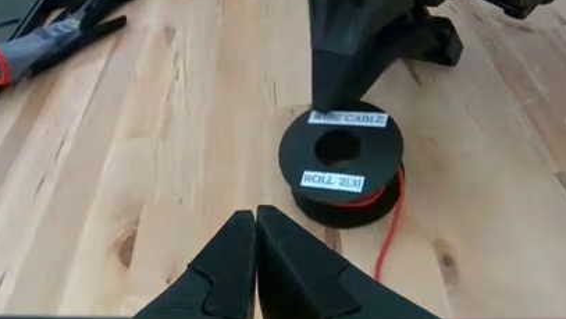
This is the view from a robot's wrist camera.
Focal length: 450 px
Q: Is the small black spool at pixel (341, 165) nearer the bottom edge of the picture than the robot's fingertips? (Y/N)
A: N.
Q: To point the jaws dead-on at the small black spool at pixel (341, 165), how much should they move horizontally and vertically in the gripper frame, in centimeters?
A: 5.7 right and 3.9 down
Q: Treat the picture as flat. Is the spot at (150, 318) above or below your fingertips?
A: Below.
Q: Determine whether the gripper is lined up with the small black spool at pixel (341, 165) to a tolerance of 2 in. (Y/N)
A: N.
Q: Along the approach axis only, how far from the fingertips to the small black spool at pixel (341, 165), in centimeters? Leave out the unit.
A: 13.5
